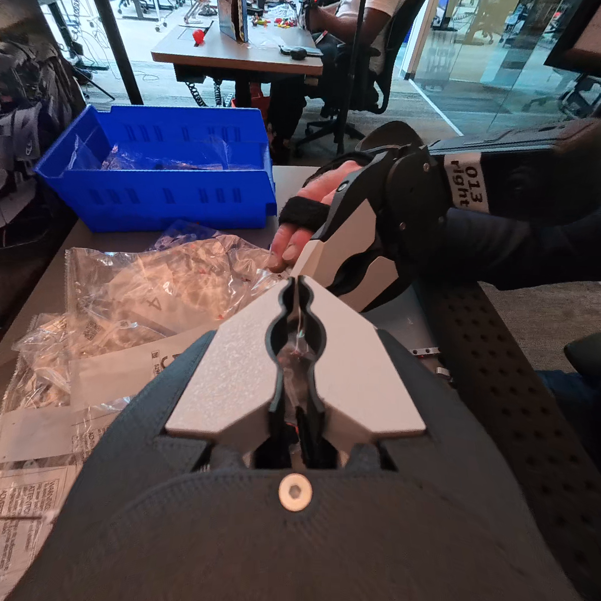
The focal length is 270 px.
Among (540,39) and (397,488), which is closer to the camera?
(397,488)

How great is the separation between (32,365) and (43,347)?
0.059 feet

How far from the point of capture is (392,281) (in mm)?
190

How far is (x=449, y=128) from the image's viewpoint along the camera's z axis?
2.64 m

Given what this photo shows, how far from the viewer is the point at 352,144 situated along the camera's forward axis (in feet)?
7.07

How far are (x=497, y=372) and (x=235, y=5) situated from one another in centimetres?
182.9

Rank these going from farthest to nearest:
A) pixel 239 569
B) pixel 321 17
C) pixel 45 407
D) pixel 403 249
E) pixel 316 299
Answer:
pixel 321 17 > pixel 45 407 > pixel 403 249 > pixel 316 299 > pixel 239 569

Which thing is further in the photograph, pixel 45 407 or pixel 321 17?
pixel 321 17

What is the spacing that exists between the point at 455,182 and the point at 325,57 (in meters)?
1.88

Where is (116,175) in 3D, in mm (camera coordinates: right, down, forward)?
(-228, -156, 335)

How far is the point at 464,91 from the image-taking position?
3349mm

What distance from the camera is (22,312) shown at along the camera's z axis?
1.037 ft

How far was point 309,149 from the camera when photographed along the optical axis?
2.08 metres

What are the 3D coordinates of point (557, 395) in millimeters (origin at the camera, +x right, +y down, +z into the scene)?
(396, 147, 412)

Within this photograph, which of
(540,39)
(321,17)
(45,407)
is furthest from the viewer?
(540,39)

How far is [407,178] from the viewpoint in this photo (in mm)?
173

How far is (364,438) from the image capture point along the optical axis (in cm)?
6.2

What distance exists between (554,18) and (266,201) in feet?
16.14

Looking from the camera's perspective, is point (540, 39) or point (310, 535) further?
point (540, 39)

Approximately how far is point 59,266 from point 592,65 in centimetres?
87.5

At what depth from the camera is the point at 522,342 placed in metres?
1.20

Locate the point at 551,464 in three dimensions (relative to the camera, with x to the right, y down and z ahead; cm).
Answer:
(22.7, 14.8, 24.0)

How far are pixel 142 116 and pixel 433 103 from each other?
3628 mm
